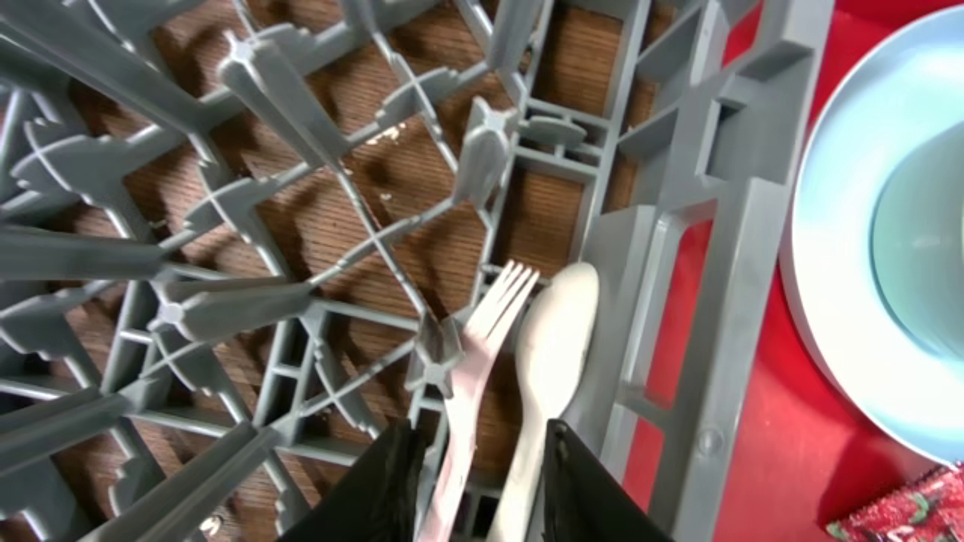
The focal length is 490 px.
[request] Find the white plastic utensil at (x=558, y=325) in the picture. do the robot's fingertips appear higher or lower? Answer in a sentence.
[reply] In the picture, the robot's fingertips appear lower than the white plastic utensil at (x=558, y=325).
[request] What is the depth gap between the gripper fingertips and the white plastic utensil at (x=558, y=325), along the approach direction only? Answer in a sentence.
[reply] That'd be 6.0 centimetres.
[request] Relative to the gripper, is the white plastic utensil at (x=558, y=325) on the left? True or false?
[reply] False.
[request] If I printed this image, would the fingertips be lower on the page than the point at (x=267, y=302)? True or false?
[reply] True.
